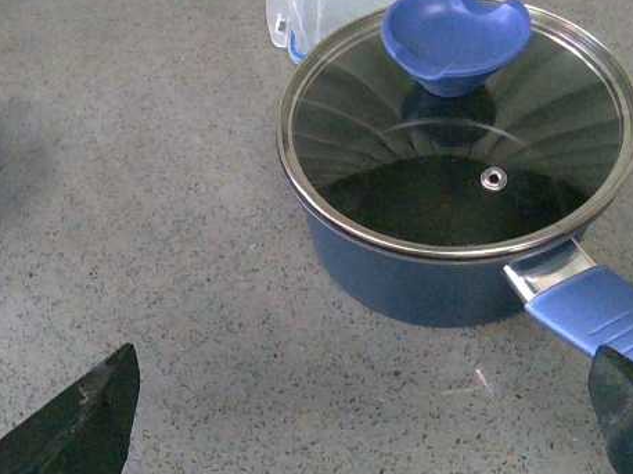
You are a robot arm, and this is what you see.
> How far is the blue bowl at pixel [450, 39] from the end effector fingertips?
That's about 7.2 inches.
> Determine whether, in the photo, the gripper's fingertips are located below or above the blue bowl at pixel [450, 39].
In the photo, the gripper's fingertips are below the blue bowl at pixel [450, 39].
